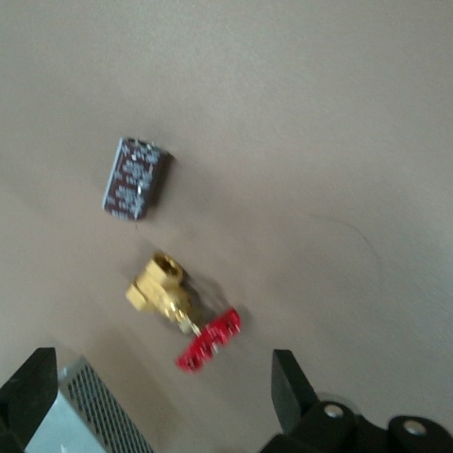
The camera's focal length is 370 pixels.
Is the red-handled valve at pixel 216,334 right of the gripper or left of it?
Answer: right
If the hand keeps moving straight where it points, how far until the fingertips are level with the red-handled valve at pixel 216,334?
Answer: 5.1cm
